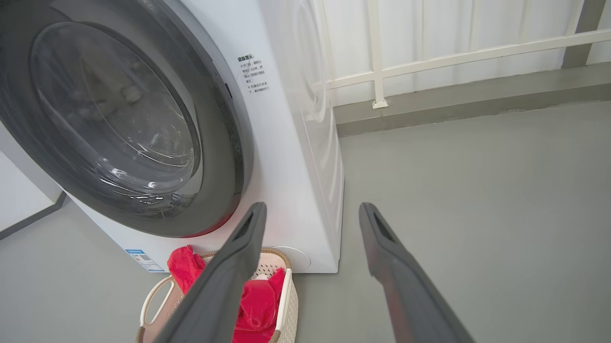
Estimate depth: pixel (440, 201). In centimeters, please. About 67.9 cm from the camera.
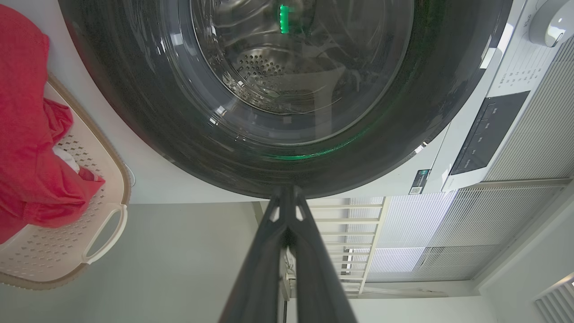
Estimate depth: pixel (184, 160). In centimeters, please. About 33.9 cm from the camera.
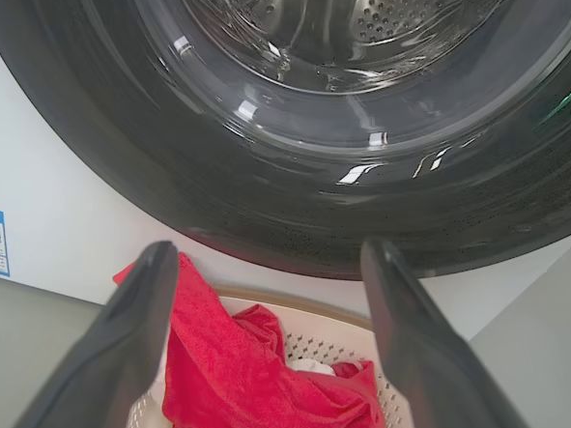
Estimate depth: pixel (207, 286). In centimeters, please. About 45.2 cm from the camera.
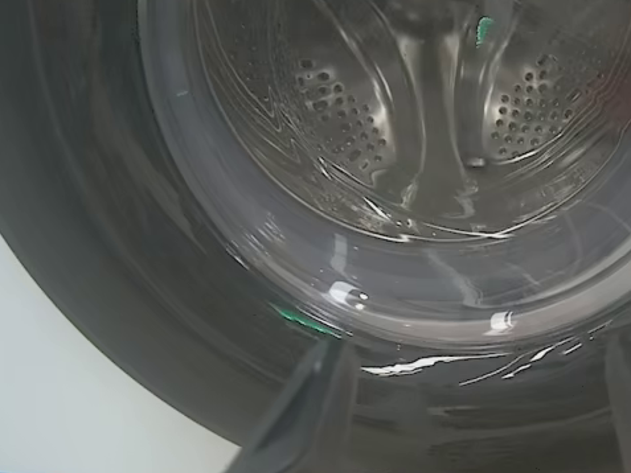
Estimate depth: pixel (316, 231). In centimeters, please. About 43.0 cm from the camera.
